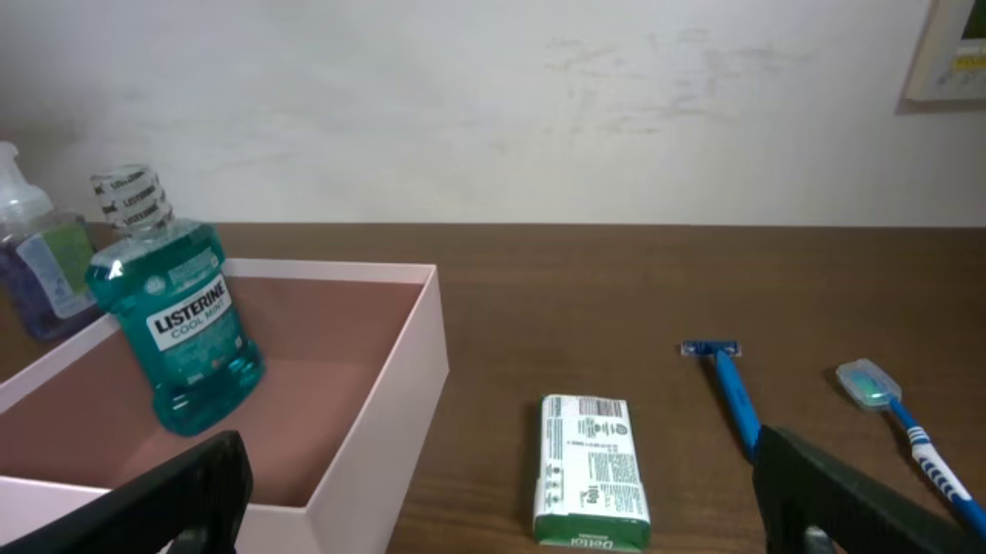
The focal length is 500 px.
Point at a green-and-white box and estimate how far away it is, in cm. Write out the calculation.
Pixel: (590, 500)
Edge pixels: (540, 469), (638, 476)
Span in the image = sqrt((638 - 540)**2 + (476 - 469)**2) = 98 px
True span ~ 5.1 cm
Depth = focal length * true span / span in the image = 500 * 5.1 / 98 = 26.0 cm
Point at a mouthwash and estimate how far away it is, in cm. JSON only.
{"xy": [156, 279], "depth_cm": 28.5}
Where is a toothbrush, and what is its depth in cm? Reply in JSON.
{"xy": [871, 387], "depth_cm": 32.8}
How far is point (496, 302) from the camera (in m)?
0.470
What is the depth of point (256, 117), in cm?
61.0
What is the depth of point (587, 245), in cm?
56.9
